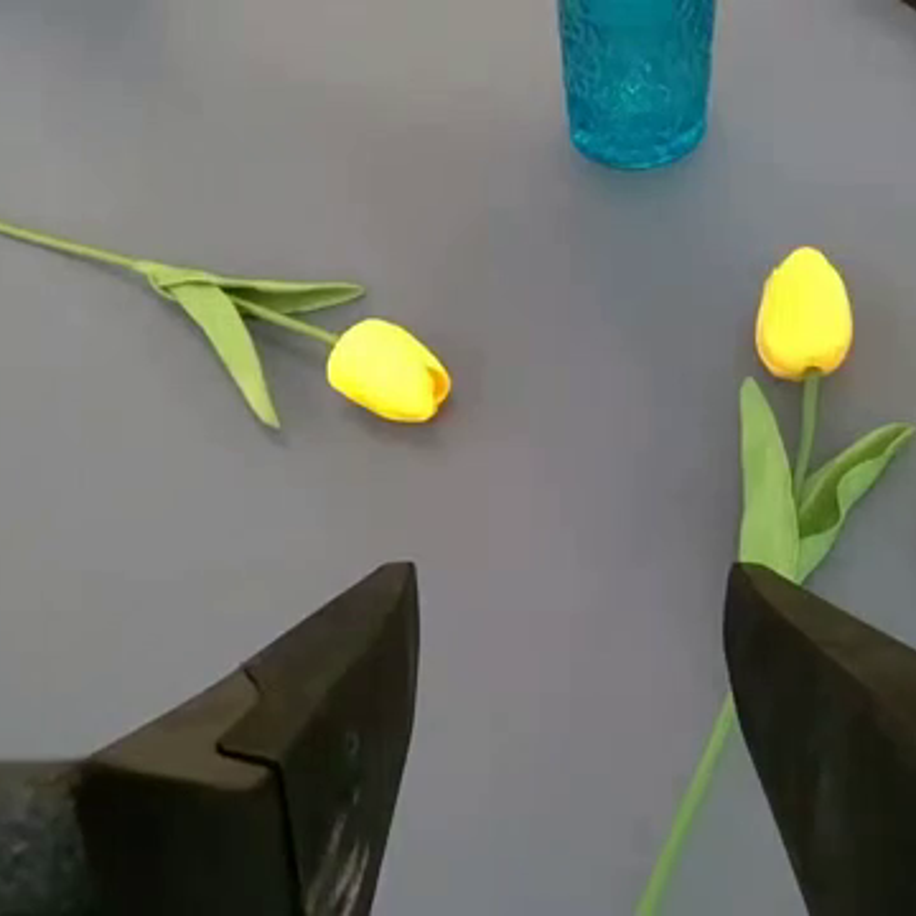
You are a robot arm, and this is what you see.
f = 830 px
required jaw opening for the yellow tulip at column 807, row 314 ... 1.3 inches.
the yellow tulip at column 807, row 314 depth (from camera) ... 11.5 inches.
the yellow tulip at column 807, row 314 len ... 1.9 inches.
